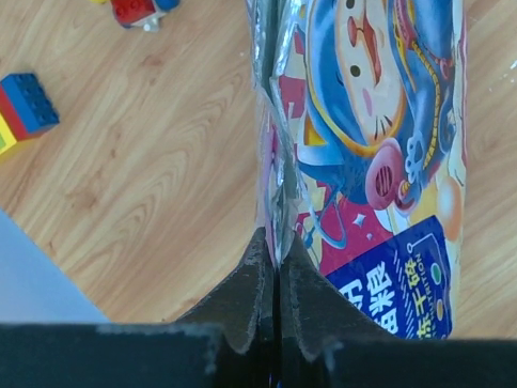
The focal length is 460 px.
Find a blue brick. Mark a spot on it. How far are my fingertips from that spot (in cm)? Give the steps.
Where the fingertips would meet: pixel (277, 235), depth ~ 14.9 cm
Blue brick: pixel (38, 117), depth ~ 49.7 cm
Ahead = object depth - fingertip depth = 49.7 - 14.9 = 34.8 cm
Right of the fingertips ~ -26.2 cm
Down from the fingertips ~ -8.7 cm
Total distance = sqrt(ahead**2 + right**2 + down**2) = sqrt(34.8**2 + (-26.2)**2 + (-8.7)**2) = 44.4 cm
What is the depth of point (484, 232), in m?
0.425
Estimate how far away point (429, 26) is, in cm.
24.2
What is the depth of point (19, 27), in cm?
50.7
